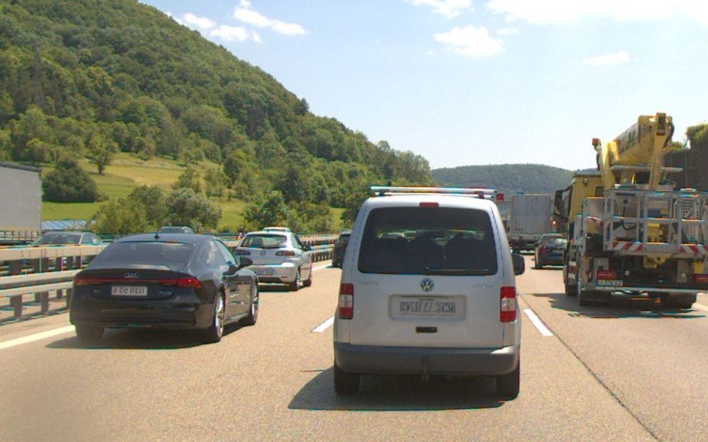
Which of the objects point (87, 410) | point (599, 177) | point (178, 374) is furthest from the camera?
point (599, 177)

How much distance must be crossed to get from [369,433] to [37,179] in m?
46.3

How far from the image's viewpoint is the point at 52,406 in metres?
10.4

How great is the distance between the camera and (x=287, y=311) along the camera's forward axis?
2226cm

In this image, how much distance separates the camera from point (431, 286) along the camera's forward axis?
394 inches

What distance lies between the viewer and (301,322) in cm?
1957

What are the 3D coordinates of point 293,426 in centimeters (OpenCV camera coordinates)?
(-47, 153, 934)

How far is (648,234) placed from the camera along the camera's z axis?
2174 cm

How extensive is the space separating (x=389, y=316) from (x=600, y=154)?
1968 centimetres

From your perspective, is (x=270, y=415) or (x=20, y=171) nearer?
(x=270, y=415)

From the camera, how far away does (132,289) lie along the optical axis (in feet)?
49.6

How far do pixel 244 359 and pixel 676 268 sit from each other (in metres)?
12.6

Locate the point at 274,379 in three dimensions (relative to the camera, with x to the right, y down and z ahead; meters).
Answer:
(-0.79, 1.53, 12.13)

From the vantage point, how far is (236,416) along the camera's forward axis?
32.4 ft

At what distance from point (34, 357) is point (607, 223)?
40.8 feet

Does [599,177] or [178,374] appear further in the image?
[599,177]

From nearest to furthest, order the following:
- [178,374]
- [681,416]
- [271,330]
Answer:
[681,416]
[178,374]
[271,330]

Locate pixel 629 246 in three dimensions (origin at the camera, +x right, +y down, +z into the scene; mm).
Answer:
(5188, 459, 21925)

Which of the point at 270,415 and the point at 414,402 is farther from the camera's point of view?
the point at 414,402

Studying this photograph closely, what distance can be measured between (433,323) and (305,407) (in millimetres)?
1348

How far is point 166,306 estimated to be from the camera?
1486 centimetres

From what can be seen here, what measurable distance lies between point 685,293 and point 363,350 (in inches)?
601

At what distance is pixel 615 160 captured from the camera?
27764 mm
